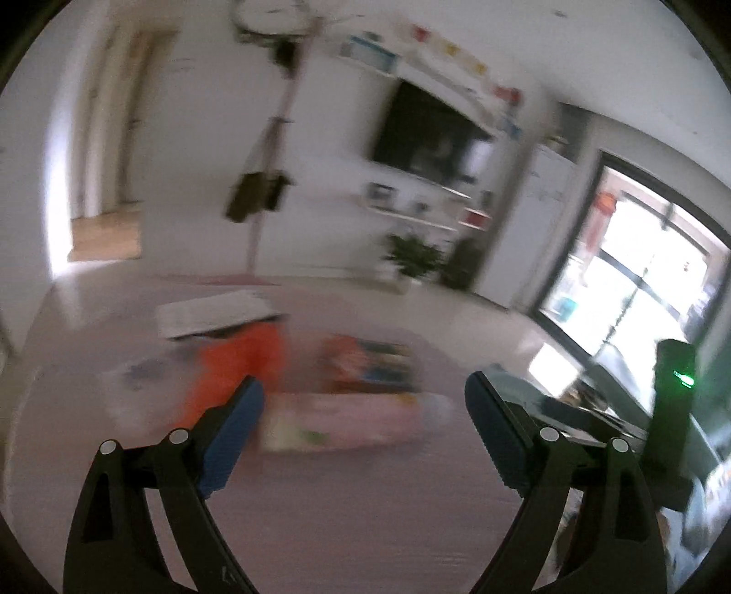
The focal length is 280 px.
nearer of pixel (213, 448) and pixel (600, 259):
pixel (213, 448)
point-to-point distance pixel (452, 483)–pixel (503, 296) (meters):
2.8
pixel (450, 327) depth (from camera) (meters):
2.0
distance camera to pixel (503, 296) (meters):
2.7
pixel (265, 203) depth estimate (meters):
1.3
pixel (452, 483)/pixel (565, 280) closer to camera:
pixel (452, 483)
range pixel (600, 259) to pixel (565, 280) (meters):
0.6
